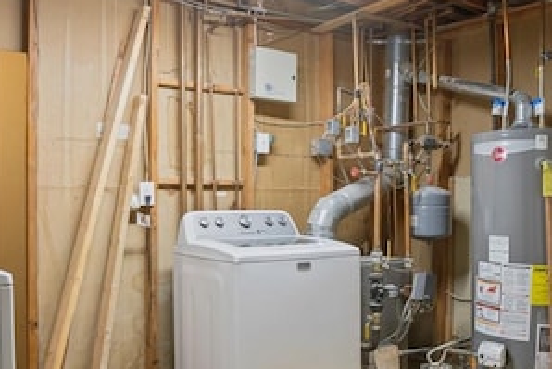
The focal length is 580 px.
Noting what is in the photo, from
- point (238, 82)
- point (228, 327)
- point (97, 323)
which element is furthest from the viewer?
point (238, 82)

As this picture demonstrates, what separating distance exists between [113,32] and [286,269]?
174cm

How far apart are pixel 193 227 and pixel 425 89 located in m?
2.05

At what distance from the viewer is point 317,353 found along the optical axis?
9.56 ft

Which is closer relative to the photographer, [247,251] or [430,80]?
[247,251]

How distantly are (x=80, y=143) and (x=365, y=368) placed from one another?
2165 mm

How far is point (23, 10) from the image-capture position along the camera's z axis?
3.16 m

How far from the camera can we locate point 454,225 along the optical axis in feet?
13.4

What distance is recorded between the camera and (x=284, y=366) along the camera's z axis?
2813 millimetres

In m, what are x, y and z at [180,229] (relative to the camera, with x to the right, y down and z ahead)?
(-0.54, 0.26, 3.31)

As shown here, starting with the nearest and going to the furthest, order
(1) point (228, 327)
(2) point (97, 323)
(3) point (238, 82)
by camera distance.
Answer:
1. (1) point (228, 327)
2. (2) point (97, 323)
3. (3) point (238, 82)

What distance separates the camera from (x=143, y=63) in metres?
3.47

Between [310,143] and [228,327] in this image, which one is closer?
[228,327]

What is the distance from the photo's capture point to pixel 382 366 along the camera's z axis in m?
3.44

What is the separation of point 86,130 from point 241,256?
127cm

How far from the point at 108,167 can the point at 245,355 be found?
4.35ft

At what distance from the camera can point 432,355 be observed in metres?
3.70

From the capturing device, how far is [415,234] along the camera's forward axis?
3708mm

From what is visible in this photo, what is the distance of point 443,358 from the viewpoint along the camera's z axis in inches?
143

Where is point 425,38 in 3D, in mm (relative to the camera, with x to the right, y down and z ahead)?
(1086, -1056, 4199)

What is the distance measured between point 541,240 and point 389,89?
159 centimetres

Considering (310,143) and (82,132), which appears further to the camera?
(310,143)

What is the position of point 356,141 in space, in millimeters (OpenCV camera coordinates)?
(568, -293, 4041)
